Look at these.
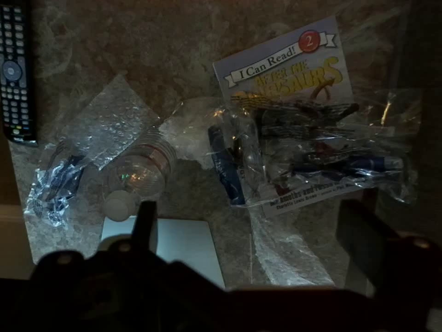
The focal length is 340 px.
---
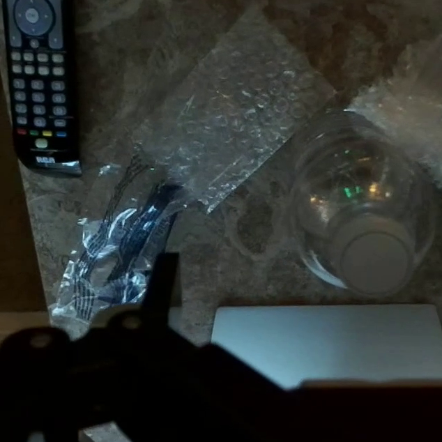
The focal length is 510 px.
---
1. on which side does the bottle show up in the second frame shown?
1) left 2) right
2
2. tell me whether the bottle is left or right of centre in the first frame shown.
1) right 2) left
2
